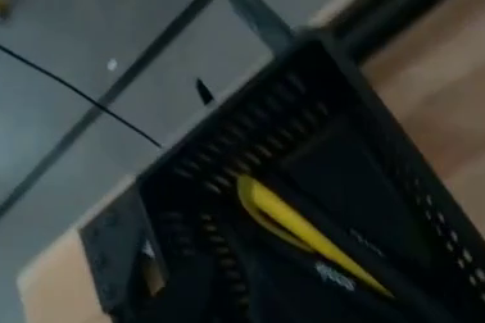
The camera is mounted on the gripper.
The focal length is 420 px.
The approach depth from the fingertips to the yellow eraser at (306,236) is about 76 millimeters.
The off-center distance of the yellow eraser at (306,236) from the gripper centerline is 37 millimeters right.
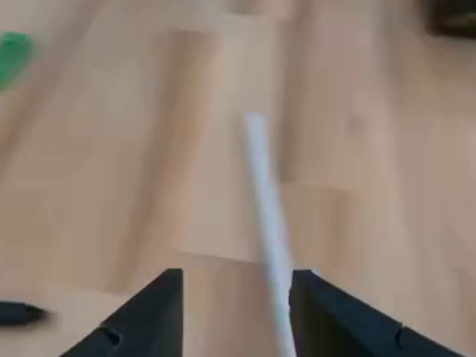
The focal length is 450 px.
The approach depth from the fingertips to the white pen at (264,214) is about 105 millimeters.
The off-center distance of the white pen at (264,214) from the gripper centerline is 20 millimeters right.
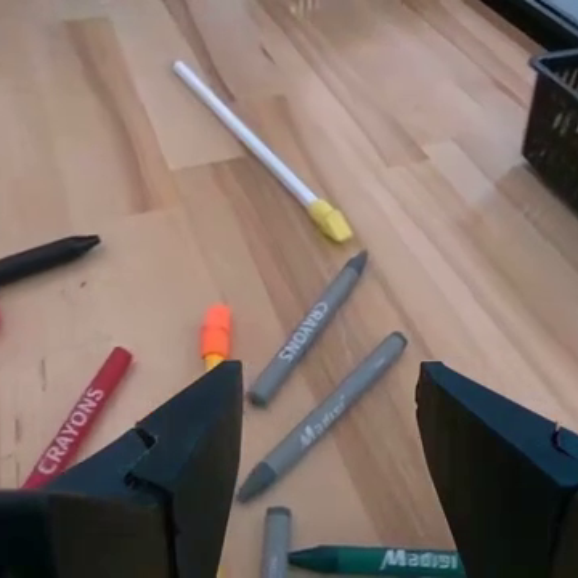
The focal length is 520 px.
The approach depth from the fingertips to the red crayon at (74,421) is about 55 millimeters.
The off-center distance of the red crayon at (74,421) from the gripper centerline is 83 millimeters left.
